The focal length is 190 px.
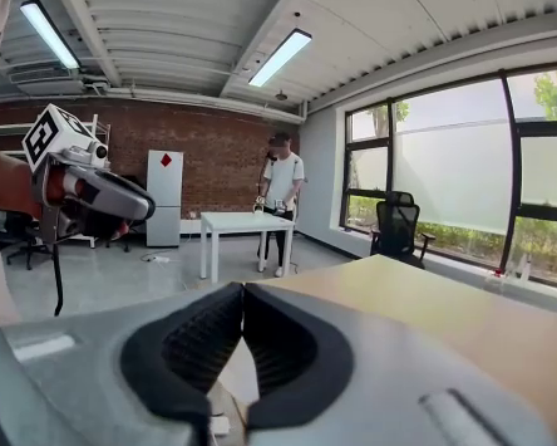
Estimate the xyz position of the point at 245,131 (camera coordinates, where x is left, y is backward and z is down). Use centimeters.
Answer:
(66.4, -361.2, -192.1)

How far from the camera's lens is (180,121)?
2902 mm

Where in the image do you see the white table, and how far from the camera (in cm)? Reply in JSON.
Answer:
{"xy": [242, 224], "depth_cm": 175.6}

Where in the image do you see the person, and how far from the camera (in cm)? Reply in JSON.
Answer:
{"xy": [281, 182], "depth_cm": 213.9}

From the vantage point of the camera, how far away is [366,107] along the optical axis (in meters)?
3.01

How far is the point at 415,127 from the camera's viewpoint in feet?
7.94

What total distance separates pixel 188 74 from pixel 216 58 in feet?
2.45

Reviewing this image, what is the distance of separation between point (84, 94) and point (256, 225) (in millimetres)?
3801

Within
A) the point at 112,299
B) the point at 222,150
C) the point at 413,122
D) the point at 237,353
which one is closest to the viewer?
the point at 237,353

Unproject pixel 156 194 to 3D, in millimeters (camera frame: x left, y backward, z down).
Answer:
(1873, -2498, -398)

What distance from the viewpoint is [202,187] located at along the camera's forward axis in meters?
3.45

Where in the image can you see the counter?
(443,309)

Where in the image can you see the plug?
(217,422)

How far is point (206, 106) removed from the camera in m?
2.99

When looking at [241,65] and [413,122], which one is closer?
[241,65]

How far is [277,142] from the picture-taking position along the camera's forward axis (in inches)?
75.63

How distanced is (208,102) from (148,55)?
52.43 inches

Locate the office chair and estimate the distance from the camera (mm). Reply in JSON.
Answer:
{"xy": [395, 224], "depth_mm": 2258}

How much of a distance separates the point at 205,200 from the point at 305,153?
2505 millimetres

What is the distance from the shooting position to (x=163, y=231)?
8.860 ft

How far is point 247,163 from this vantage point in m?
3.81

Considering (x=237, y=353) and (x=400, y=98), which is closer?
(x=237, y=353)
